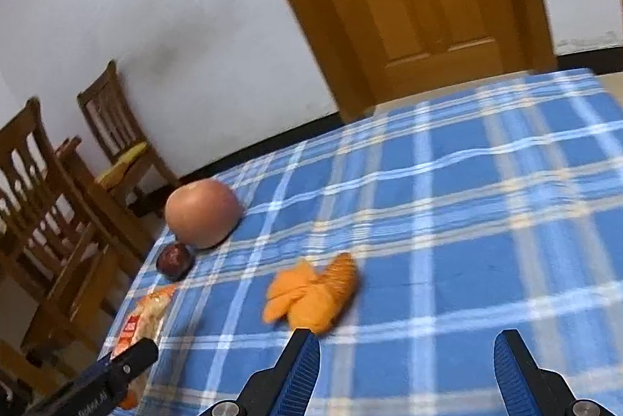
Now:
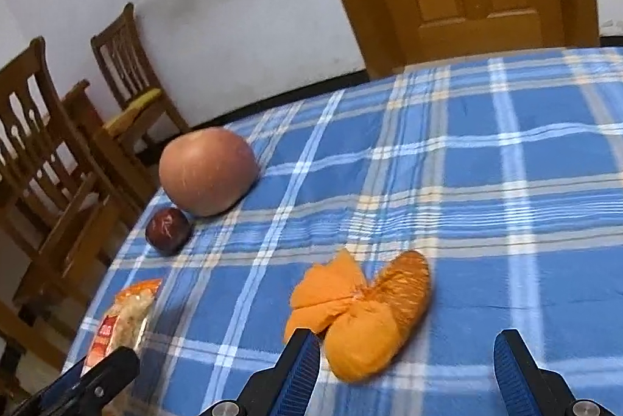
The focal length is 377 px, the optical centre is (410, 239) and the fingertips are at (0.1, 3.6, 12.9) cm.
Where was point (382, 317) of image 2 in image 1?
[322, 292]
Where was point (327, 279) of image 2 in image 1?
[291, 277]
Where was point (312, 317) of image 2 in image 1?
[281, 303]
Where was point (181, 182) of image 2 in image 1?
[184, 222]
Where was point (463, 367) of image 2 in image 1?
[379, 325]
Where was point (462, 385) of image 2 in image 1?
[378, 336]
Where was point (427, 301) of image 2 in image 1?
[354, 283]
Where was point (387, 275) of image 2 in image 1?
[326, 268]
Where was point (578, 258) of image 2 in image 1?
[462, 246]
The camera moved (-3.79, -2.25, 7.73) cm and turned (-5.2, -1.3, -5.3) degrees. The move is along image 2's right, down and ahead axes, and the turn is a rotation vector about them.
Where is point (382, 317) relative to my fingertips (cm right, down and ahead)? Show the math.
Match in image 1: (322, 292)
Lens distortion: small
Without the rotation = (322, 292) rotated by (5.2, 1.3, 5.3) degrees = (329, 249)
Disparity in y = 249 - 317 = -68 px
Pixels from centre = 249 - 239 = 10 px
Depth = (focal length · move down - pixels from centre · move ahead) / disparity = (377 · (-2.25) - 10 · 7.73) / (-68) = (-848.25 - 77.3) / (-68) = -925.55 / (-68) = 13.6 cm
Right of the camera = (x - centre x) · depth / focal length = (382 - 410) · 13.6 / 377 = -1.0 cm
Down from the camera = (y - centre y) · depth / focal length = (317 - 239) · 13.6 / 377 = 2.8 cm
From the fingertips = (right, down, depth) - fingertips = (-1.0, 2.8, 13.6) - (0.1, 3.6, 12.9) = (-1.1, -0.8, 0.7) cm
Between the fingers? maybe
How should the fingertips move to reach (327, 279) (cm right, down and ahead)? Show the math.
Match in image 1: (291, 277)
Lens distortion: small
Without the rotation = (291, 277) rotated by (5.2, 1.3, 5.3) degrees = (299, 232)
Disparity in y = 232 - 279 = -47 px
Pixels from centre = 232 - 239 = -7 px
Depth = (focal length · move down - pixels from centre · move ahead) / disparity = (377 · (-2.25) - (-7) · 7.73) / (-47) = (-848.25 - (-54.11)) / (-47) = -794.14 / (-47) = 16.9 cm
Right of the camera = (x - centre x) · depth / focal length = (327 - 410) · 16.9 / 377 = -3.7 cm
Down from the camera = (y - centre y) · depth / focal length = (279 - 239) · 16.9 / 377 = 1.8 cm
From the fingertips = (right, down, depth) - fingertips = (-3.7, 1.8, 16.9) - (0.1, 3.6, 12.9) = (-3.8, -1.8, 4.0) cm
Between the fingers? no
